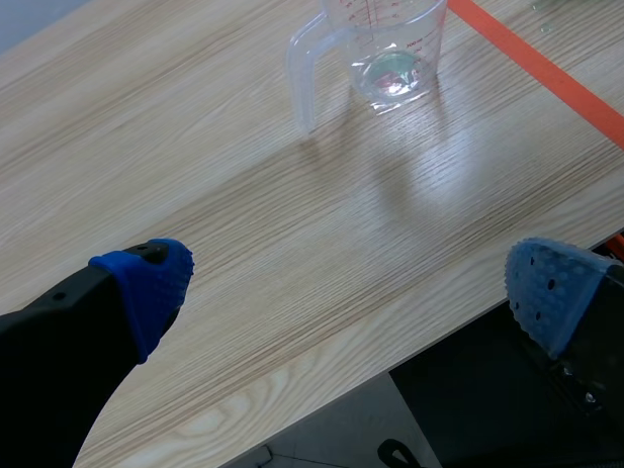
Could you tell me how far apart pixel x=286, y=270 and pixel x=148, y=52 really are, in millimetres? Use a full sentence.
Measured in 3D, the distance from pixel x=286, y=270 to pixel x=148, y=52 is 329 millimetres.
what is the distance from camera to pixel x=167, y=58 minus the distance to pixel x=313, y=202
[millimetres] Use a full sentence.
The camera's distance to pixel x=167, y=58 is greater than its distance to pixel x=313, y=202 by 126 millimetres.
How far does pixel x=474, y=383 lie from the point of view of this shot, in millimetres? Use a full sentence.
The distance between the lens and pixel x=474, y=383 is 440 millimetres.
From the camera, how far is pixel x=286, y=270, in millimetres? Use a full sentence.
Measured from the camera, pixel x=286, y=270 is 299 millimetres away.
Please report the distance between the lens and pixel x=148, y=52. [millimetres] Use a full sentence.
The photo places pixel x=148, y=52 at a depth of 456 millimetres.
